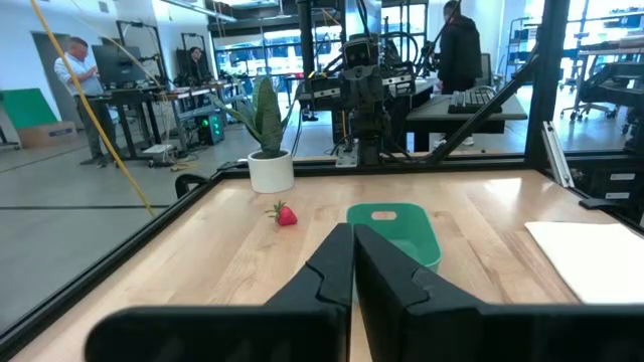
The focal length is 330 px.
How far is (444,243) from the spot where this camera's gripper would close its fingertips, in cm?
38.6

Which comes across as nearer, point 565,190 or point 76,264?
point 565,190

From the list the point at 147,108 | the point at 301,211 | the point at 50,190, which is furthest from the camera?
the point at 147,108

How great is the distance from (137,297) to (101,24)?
5.465 meters

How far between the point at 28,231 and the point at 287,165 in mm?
3058

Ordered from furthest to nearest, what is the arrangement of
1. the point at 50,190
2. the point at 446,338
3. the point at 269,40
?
the point at 269,40
the point at 50,190
the point at 446,338

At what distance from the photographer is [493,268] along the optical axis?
1.293ft

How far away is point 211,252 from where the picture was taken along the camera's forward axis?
1.577 ft

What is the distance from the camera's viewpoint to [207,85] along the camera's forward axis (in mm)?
4643

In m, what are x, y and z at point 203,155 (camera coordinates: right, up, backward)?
(-1.588, 0.380, -4.274)

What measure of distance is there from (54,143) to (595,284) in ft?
21.966

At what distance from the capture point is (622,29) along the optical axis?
12.475 feet

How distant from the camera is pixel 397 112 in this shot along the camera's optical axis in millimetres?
1060

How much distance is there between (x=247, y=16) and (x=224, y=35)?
422 millimetres

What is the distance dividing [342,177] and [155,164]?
13.598 ft

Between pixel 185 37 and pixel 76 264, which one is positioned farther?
pixel 185 37

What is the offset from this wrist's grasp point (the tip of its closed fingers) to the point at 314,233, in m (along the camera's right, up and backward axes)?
(-0.026, -0.059, -0.403)

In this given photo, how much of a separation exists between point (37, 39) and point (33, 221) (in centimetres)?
366.9

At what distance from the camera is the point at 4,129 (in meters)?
4.797

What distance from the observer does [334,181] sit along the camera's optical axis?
2.409ft

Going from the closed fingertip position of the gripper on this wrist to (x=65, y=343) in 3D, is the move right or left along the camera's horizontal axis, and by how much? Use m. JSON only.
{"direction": "left", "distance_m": 0.275}

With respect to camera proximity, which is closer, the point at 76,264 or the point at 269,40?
the point at 76,264

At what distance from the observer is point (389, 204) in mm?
454

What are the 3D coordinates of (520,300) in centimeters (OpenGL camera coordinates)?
(20.7, -12.3, -34.1)

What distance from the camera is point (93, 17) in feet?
14.359

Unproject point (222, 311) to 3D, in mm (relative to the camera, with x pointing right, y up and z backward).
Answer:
(-11, -14, -35)

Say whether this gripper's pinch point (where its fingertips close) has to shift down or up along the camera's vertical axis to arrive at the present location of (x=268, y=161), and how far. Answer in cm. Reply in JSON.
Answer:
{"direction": "up", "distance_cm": 6.6}
